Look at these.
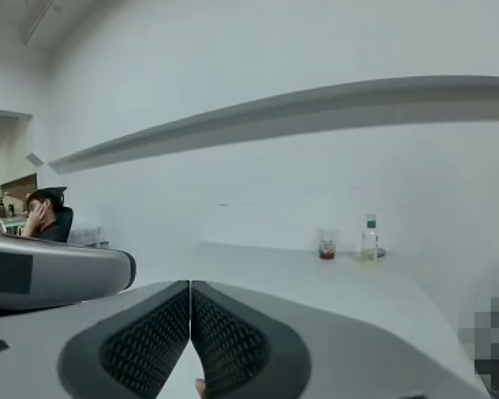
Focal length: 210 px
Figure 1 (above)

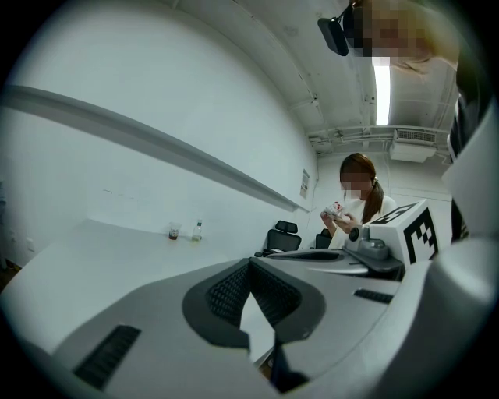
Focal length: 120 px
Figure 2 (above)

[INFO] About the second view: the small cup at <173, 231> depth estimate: 769 millimeters
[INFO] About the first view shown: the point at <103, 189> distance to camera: 1462 millimeters
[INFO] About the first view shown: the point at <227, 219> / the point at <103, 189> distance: 1172 millimeters
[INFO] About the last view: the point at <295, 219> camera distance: 2298 millimeters
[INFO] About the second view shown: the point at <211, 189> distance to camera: 1064 millimeters
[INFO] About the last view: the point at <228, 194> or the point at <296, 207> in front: The point at <228, 194>
